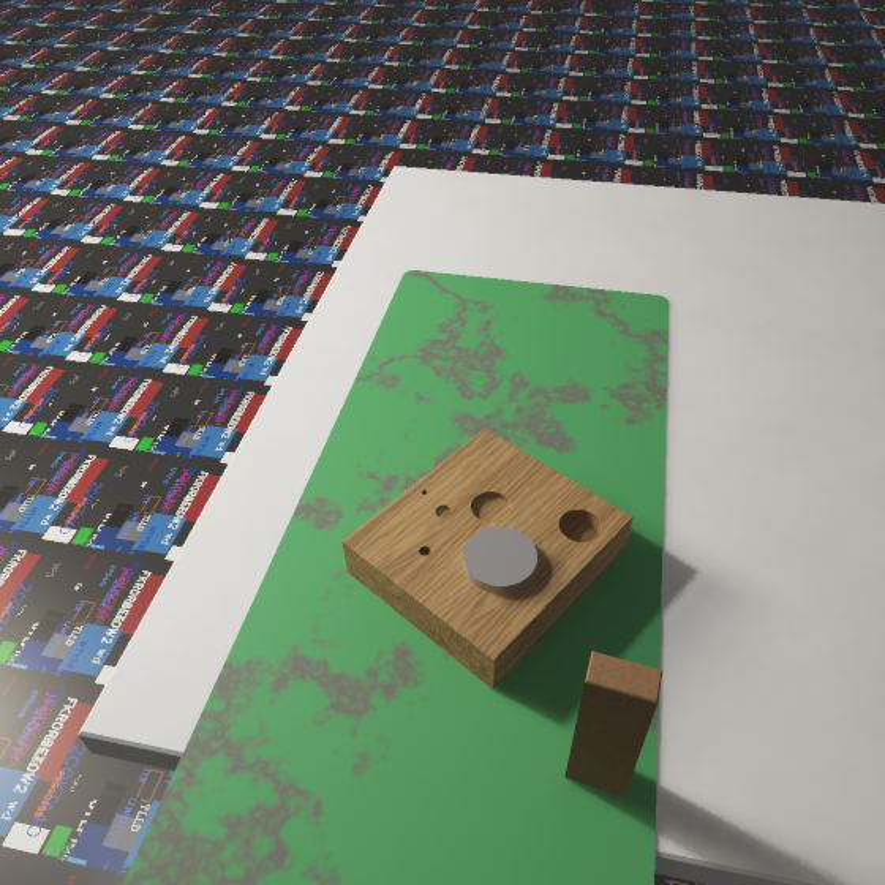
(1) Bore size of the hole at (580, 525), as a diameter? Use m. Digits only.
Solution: 0.028
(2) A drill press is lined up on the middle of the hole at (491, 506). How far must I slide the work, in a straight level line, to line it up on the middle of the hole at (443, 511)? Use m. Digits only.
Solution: 0.033
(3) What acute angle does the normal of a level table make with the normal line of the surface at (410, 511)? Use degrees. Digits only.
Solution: 0
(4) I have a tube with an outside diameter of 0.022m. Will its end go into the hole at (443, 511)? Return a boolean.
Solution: false
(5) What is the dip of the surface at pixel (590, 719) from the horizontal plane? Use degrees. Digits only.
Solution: 90
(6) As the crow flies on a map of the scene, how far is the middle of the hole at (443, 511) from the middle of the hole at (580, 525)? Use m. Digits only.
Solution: 0.091
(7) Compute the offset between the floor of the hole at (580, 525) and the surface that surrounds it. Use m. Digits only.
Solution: 0.012
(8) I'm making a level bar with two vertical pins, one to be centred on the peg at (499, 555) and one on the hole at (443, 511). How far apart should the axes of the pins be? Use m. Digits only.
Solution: 0.056
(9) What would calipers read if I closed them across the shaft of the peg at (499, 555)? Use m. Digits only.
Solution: 0.047
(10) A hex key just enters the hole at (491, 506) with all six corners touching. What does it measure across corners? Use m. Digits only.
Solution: 0.027
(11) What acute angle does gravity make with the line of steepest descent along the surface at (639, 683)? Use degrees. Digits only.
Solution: 90
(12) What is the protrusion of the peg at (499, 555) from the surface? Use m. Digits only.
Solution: 0.008
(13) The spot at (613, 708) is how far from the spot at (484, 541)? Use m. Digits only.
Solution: 0.156
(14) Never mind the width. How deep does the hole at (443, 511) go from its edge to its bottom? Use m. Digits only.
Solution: 0.003
